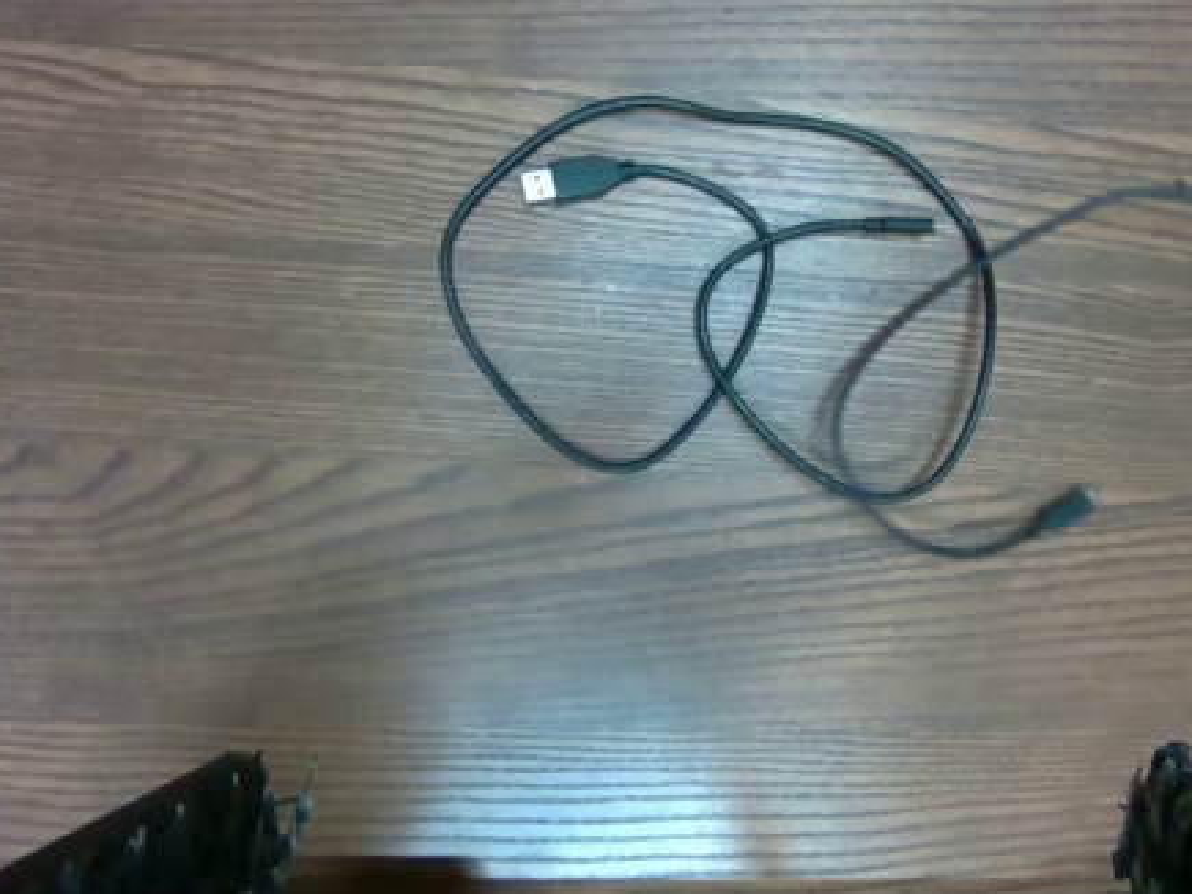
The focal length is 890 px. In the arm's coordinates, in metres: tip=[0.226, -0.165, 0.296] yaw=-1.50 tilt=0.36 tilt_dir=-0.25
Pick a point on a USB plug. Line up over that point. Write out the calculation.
USB plug: pixel (576, 179)
Going straight down, the gripper lands at: (630, 495)
Error right in the image ≈ -0.023 m
Error up in the image ≈ 0.134 m
Image right, in the arm's axes = (cos(yaw), sin(yaw)) = (cos(-1.50), sin(-1.50)) = (0.071, -0.997)
Image up, in the arm's axes = (-sin(yaw), cos(yaw)) = (0.997, 0.071)
Move = error right × image right + error up × image up = -0.023 × (0.071, -0.997) + 0.134 × (0.997, 0.071) = (0.132, 0.032) m
New position = tip + move = (0.226, -0.165) + (0.132, 0.032) = (0.358, -0.133) m
Length of the move = √(0.132² + 0.032²) = 0.136 m
Lined up before moving (within 0.02 m)? 0.136 ≥ 0.02, so no
